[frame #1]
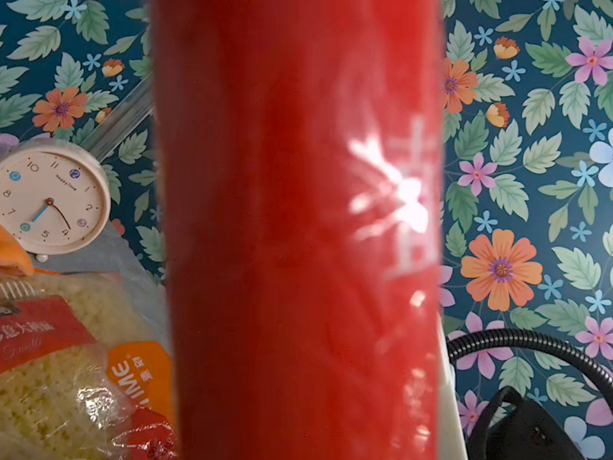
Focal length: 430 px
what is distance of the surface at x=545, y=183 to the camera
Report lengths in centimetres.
66.4 centimetres

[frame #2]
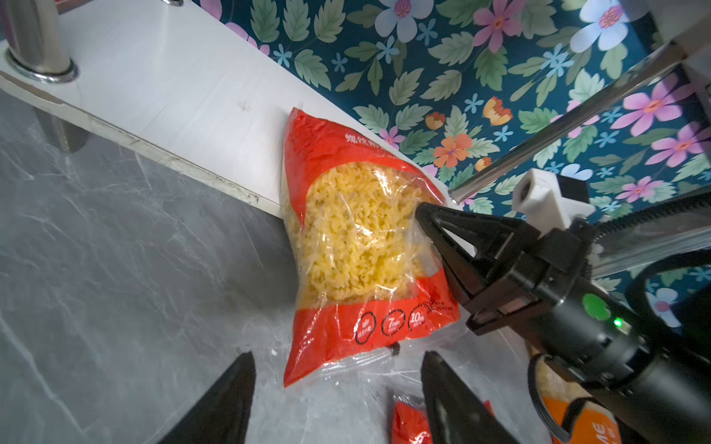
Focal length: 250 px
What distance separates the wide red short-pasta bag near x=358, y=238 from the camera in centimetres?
18.8 centimetres

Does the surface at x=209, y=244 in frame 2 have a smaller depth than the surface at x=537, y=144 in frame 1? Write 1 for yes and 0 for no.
1

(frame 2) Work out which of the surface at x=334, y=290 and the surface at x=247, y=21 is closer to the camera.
The surface at x=334, y=290

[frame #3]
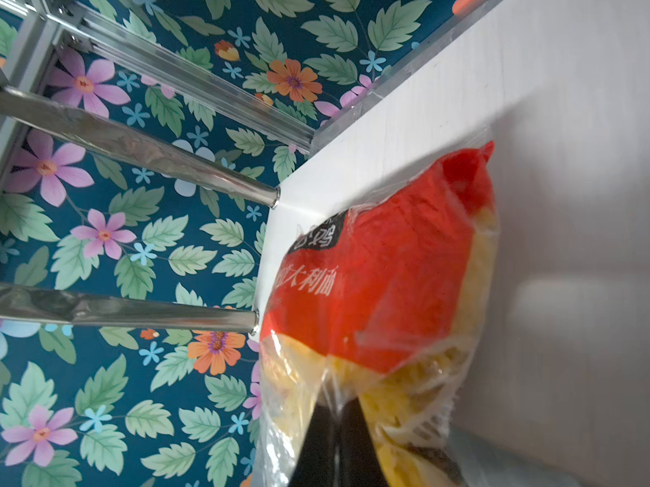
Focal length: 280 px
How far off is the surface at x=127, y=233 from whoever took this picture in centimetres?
43.0 centimetres

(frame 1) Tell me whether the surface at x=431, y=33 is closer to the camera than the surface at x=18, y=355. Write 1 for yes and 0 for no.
1

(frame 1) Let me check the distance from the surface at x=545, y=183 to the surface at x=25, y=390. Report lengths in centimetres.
69.8 centimetres

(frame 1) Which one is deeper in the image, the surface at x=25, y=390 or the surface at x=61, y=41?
The surface at x=61, y=41

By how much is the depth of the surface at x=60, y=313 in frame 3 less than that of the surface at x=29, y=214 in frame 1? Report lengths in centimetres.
23.6 centimetres

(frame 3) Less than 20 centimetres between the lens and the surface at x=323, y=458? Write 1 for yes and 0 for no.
1

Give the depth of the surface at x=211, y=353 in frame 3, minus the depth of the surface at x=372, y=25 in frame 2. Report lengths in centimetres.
7.5 centimetres

